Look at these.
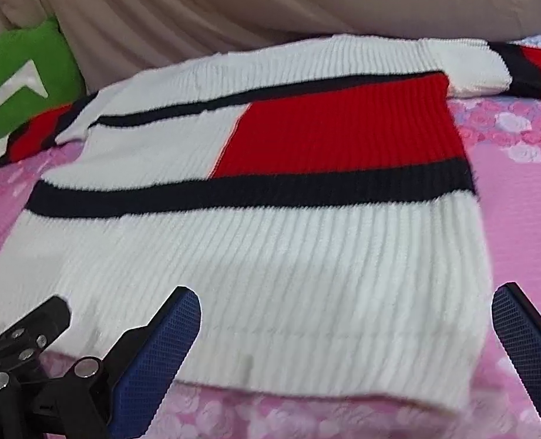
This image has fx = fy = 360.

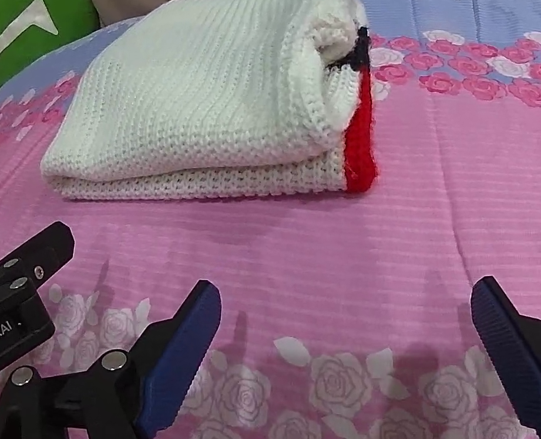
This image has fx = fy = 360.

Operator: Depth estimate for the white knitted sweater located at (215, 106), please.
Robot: 19.1cm
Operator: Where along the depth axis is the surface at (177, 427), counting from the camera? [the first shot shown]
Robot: 17.3cm
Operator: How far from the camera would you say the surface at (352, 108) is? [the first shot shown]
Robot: 36.7cm
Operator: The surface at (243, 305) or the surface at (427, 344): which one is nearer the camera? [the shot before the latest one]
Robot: The surface at (427, 344)
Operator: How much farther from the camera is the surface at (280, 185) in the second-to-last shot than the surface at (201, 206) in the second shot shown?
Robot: 7.6cm
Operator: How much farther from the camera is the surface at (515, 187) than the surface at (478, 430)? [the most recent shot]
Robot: 6.0cm
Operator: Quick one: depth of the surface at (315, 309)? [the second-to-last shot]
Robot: 20.2cm
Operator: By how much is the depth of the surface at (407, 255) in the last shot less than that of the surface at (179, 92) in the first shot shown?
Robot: 32.7cm
